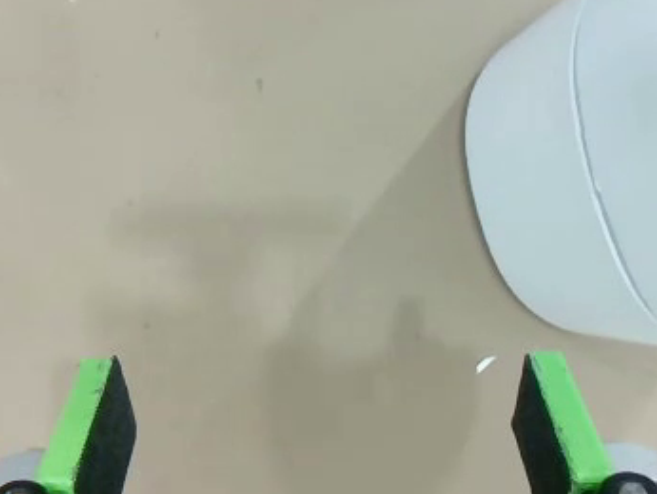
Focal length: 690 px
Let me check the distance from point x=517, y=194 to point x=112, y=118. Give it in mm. 146
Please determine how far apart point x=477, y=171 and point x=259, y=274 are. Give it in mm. 88
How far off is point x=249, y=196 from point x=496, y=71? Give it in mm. 100
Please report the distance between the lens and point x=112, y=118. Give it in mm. 241
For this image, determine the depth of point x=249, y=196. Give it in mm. 248
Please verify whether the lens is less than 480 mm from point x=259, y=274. yes
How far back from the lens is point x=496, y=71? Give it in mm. 237
